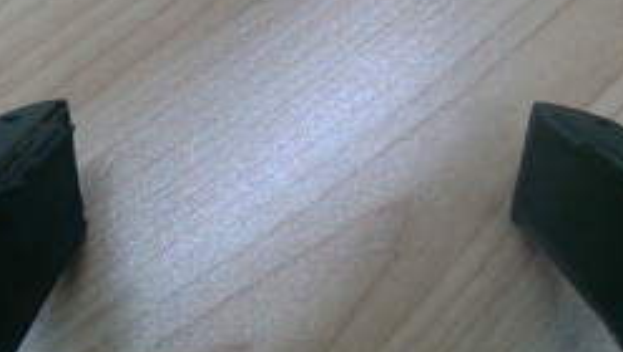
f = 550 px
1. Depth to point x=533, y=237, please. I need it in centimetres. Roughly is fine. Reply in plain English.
About 10 centimeters from the camera.
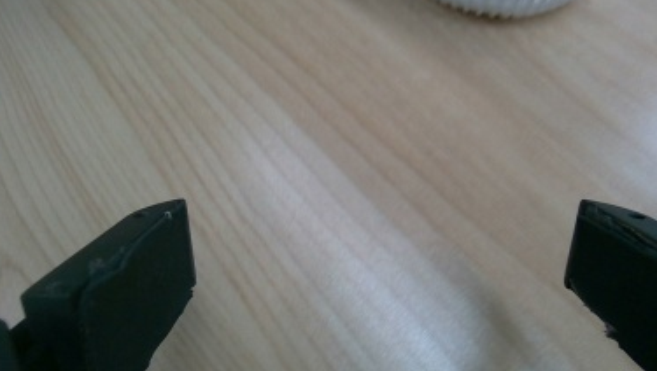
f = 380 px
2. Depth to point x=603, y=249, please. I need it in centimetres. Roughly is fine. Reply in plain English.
About 8 centimeters from the camera.
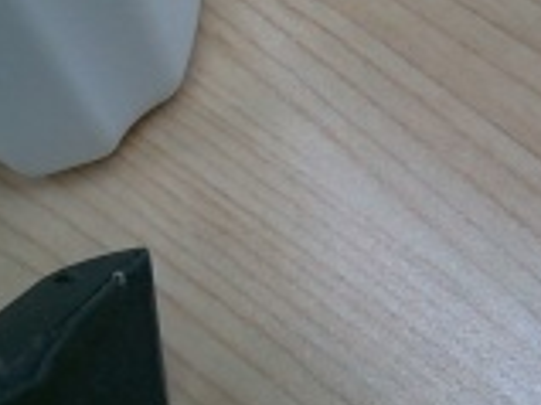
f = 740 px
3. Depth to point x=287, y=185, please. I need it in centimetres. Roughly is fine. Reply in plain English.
About 12 centimeters from the camera.
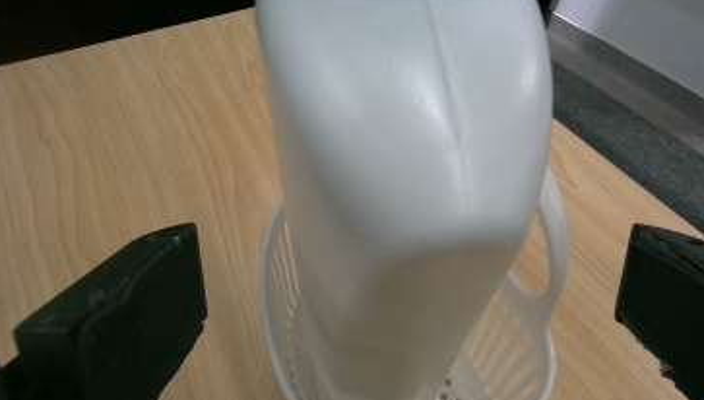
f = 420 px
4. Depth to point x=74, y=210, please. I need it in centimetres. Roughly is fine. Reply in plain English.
About 30 centimeters from the camera.
